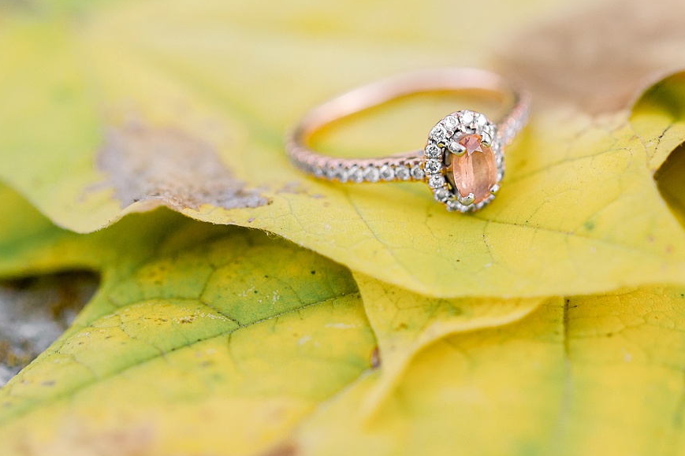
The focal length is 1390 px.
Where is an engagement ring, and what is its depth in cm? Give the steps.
Location: (446, 146)
Edge pixels: (285, 144), (519, 131)
Size in the image = sqrt((519 - 285)**2 + (144 - 131)**2) = 234 px
True size ~ 2.0 cm
Depth = focal length * true size / size in the image = 1390 * 2.0 / 234 = 11.9 cm
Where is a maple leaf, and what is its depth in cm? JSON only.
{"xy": [483, 387], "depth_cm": 9.8}
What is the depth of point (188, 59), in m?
0.137
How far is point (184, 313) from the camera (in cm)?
10.9
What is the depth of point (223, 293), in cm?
11.0
